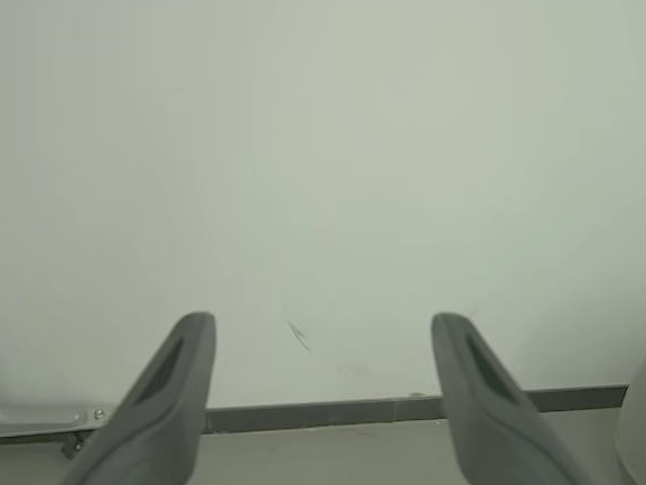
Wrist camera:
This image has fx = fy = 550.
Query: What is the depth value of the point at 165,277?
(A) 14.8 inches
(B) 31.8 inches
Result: (B)
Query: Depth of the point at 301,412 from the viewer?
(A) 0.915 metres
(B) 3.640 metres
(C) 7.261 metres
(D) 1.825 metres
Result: (A)
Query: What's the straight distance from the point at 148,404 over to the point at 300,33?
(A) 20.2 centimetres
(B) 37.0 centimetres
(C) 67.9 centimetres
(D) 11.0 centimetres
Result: (C)
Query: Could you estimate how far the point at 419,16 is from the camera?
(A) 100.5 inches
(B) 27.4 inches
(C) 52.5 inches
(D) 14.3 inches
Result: (B)
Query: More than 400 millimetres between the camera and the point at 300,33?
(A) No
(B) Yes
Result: (B)
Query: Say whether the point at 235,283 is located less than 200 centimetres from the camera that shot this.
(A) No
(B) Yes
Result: (B)
